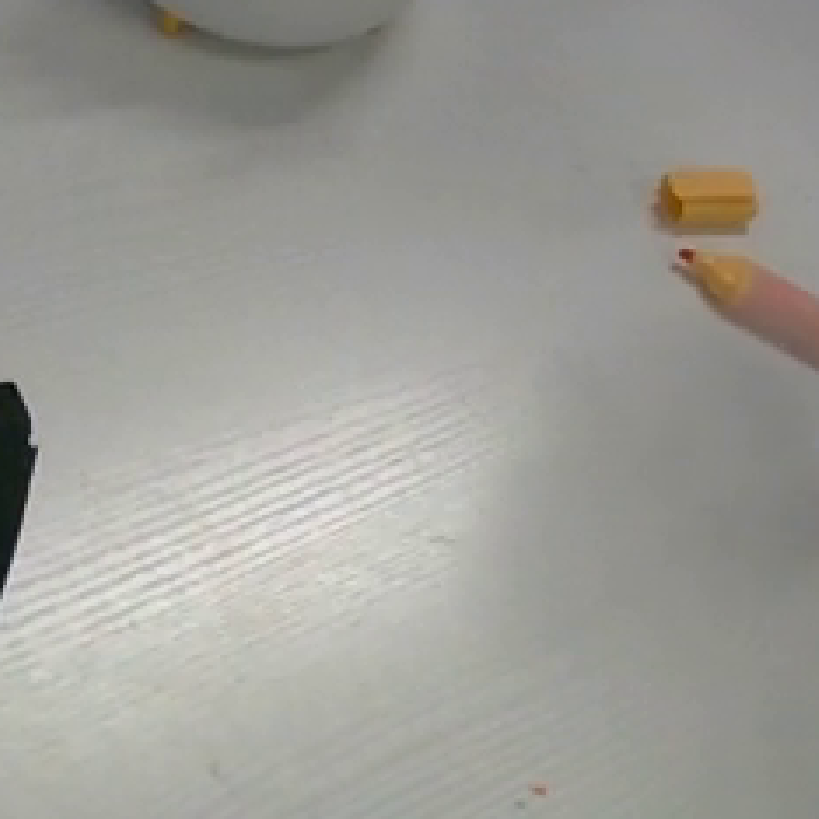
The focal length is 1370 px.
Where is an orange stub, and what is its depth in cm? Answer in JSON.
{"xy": [708, 201], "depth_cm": 57.5}
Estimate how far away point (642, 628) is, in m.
0.462
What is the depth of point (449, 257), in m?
0.526
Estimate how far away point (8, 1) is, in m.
0.525
